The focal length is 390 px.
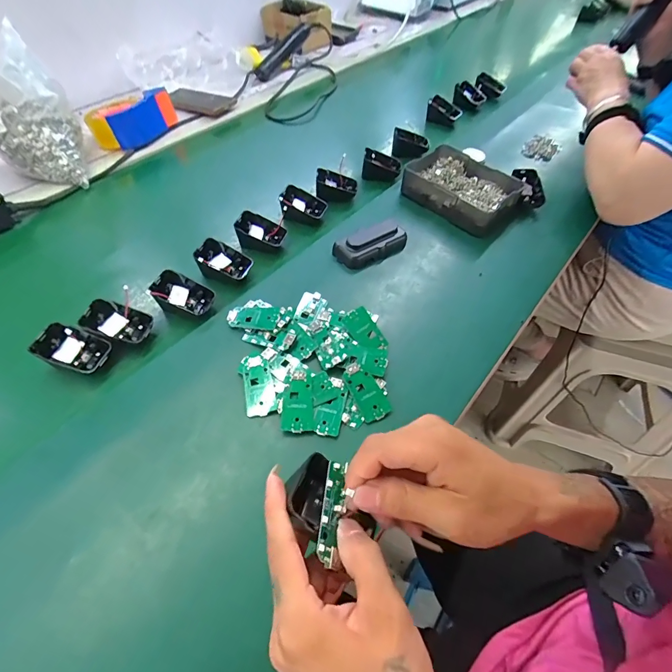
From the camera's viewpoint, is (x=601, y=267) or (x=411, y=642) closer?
(x=411, y=642)

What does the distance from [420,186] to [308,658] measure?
0.59 m

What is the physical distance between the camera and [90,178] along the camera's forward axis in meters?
0.66

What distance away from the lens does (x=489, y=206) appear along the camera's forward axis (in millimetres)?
593

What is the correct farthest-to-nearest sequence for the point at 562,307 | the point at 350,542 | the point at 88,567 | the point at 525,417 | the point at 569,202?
the point at 525,417 > the point at 562,307 > the point at 569,202 > the point at 88,567 > the point at 350,542

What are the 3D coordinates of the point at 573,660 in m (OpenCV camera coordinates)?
(0.219, 0.299, 0.355)

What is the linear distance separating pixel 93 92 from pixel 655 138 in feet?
4.05

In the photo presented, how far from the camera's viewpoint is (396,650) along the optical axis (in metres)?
0.19

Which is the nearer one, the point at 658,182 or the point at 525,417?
the point at 658,182

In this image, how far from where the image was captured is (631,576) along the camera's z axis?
0.25 metres

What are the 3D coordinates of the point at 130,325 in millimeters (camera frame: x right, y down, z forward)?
(-240, -12, 451)

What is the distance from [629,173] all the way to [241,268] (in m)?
0.56

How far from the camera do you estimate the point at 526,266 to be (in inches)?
22.19

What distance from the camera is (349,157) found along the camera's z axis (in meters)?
1.30

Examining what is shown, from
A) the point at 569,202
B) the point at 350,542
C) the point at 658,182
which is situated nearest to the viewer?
the point at 350,542

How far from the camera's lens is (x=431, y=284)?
0.53 meters

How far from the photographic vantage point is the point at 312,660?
0.19 meters

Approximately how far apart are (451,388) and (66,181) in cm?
70.1

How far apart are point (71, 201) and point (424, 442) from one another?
0.72m

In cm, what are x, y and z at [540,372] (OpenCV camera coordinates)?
(56.1, 10.0, 105.6)

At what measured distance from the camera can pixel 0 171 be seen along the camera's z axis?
0.68 m

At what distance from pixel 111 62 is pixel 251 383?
41.85 inches

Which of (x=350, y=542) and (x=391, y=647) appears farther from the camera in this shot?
(x=350, y=542)
